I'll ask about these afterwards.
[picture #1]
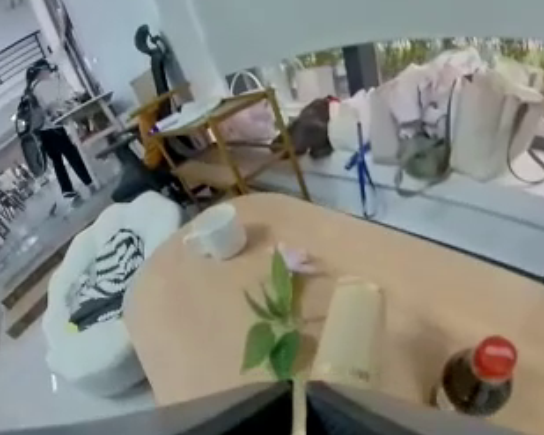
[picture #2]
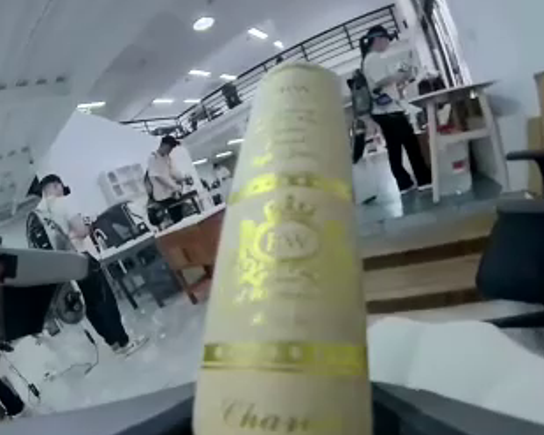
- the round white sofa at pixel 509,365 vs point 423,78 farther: point 423,78
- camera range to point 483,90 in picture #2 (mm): 1294
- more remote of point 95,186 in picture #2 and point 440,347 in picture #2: point 95,186 in picture #2
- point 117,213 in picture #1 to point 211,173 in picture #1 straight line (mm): 564
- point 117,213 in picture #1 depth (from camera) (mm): 1242
